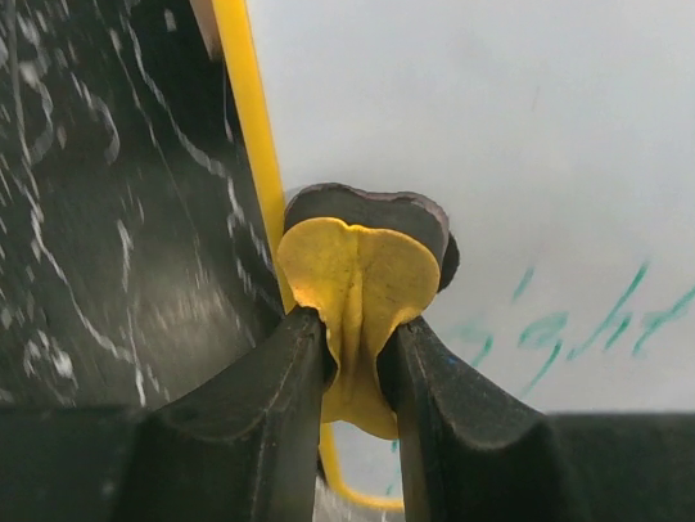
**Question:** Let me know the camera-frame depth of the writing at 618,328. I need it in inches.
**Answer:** The camera is 6.1 in from the writing at 618,328.

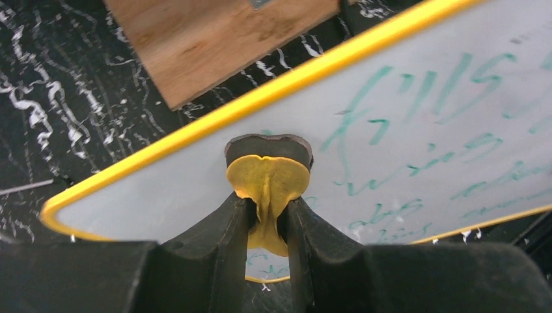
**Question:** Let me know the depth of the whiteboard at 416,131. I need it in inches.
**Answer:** The camera is 5.2 in from the whiteboard at 416,131.

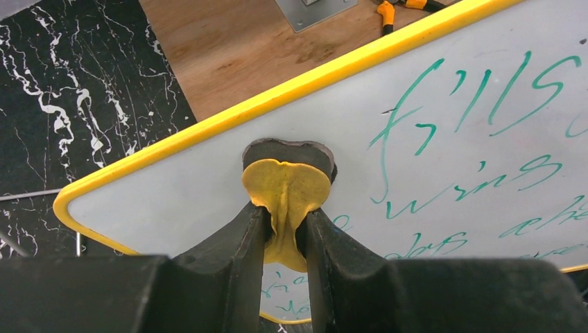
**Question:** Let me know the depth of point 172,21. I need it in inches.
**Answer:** The camera is 16.5 in from point 172,21.

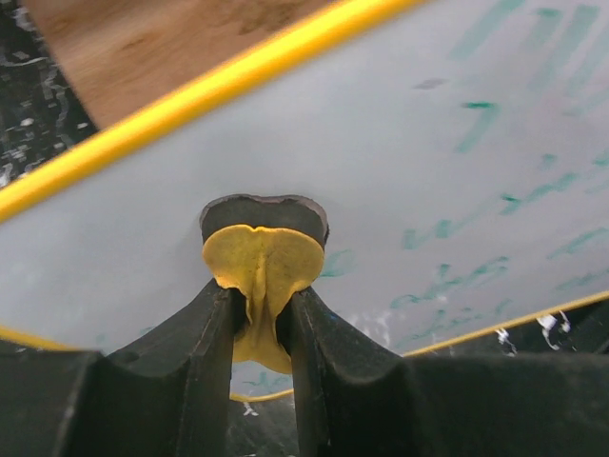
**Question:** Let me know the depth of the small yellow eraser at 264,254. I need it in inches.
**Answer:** The camera is 4.8 in from the small yellow eraser at 264,254.

